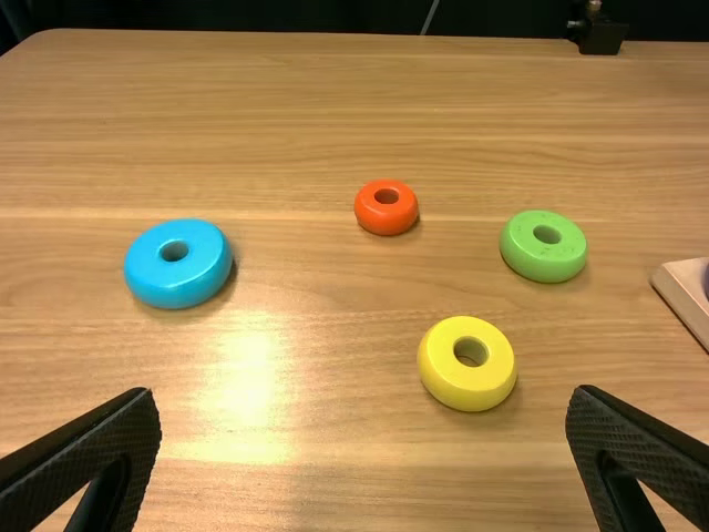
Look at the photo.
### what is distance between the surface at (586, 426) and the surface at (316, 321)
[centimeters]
Straight line: 18.1 centimeters.

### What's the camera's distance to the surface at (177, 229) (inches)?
Looks like 10.3 inches.

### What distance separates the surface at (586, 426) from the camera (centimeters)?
Looks like 7.5 centimeters.

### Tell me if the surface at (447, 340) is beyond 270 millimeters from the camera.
no

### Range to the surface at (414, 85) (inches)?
It's about 17.7 inches away.

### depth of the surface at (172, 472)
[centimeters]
Somewhere near 18.8 centimeters.

